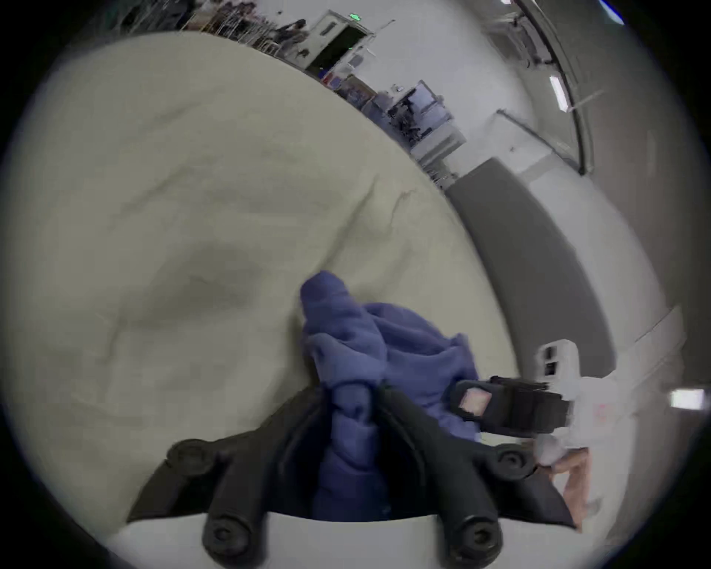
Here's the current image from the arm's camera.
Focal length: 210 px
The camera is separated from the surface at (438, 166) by 596 cm.
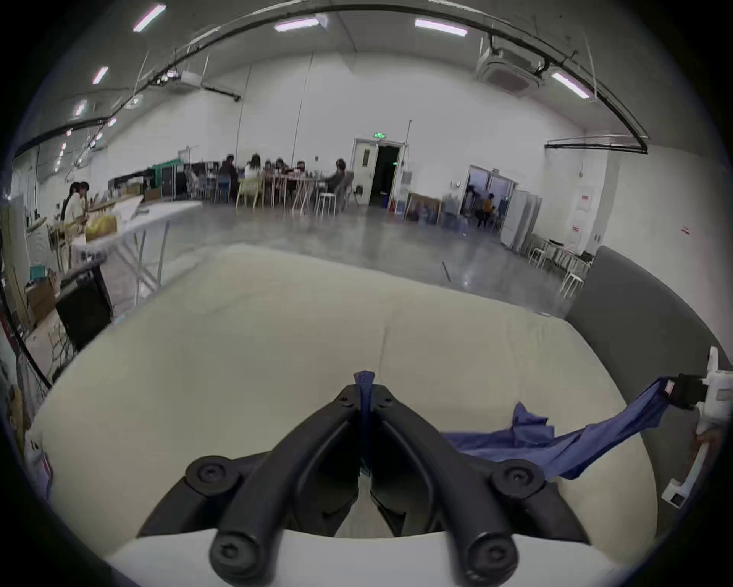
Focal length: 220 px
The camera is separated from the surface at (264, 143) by 577 cm.
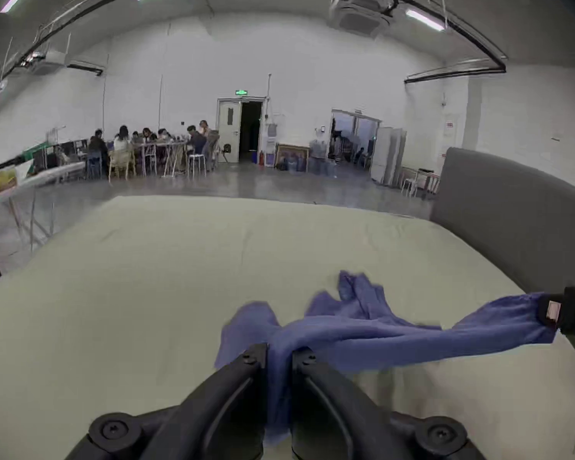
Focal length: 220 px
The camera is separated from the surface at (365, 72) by 590 cm.
